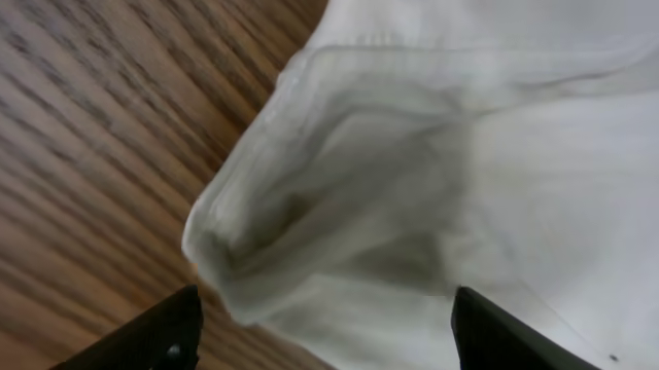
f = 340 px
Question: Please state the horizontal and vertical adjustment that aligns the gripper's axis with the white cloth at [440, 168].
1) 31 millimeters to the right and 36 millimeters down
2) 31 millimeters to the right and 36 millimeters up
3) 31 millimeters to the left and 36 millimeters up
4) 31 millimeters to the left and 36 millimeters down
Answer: 2

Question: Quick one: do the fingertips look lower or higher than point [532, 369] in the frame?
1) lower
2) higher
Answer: 2

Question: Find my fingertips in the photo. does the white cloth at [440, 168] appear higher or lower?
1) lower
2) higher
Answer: 2

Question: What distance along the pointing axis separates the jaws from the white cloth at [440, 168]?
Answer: 14 millimeters

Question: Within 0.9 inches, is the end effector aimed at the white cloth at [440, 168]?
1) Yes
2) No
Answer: 2

